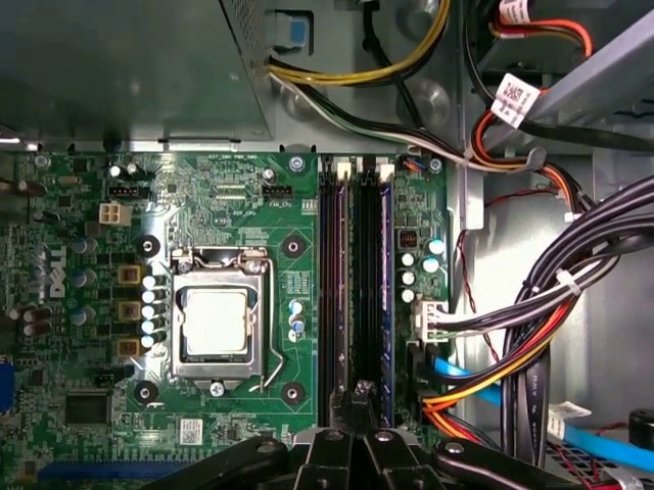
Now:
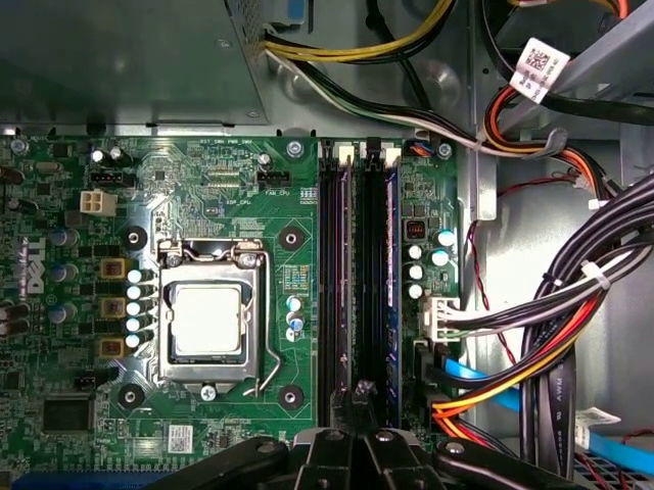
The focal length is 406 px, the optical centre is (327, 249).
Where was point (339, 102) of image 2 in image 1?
[337, 120]
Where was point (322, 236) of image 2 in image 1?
[322, 244]
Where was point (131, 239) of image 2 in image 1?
[145, 247]
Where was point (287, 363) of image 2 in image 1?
[289, 362]
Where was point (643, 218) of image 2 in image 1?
[611, 231]
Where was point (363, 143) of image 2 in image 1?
[359, 158]
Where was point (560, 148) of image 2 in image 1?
[540, 165]
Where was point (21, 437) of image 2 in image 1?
[45, 429]
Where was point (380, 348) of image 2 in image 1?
[375, 348]
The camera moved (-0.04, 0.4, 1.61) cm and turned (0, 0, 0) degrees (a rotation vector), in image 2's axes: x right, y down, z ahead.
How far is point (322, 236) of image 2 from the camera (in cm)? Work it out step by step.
In image 1: (322, 244)
Lens distortion: small
Corrected for the turn = (322, 244) rotated by (0, 0, 0) degrees = (322, 244)
Disparity in y = 244 - 236 = 8 px, too small to triangulate
Estimated depth: about 19.3 cm
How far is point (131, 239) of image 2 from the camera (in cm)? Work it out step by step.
In image 1: (145, 247)
Lens distortion: small
Corrected for the turn = (145, 247) rotated by (0, 0, 0) degrees = (145, 247)
Disparity in x = 145 - 131 = 14 px
Pixels from centre = 145 - 327 = -182 px
Depth = (focal length * move right - pixels from centre * move ahead) / disparity = (406 * (-0.04) - (-182) * 1.61) / 14 = (-16.24 - (-293.02)) / 14 = 276.78 / 14 = 19.8 cm
